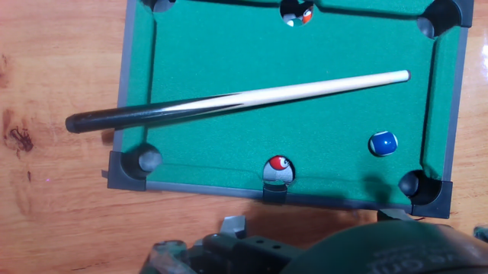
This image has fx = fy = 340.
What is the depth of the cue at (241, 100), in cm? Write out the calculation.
Physical size ≈ 34.5 cm
Edges: (65, 125), (410, 77)
Size in the image = √((410 - 65)² + (125 - 77)²) = 348 px
Distance = focal length · physical size / size in the image = 340 · 34.5 / 348 = 33.7 cm
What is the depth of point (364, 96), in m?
0.366
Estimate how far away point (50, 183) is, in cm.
42.7
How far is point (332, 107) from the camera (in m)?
0.368
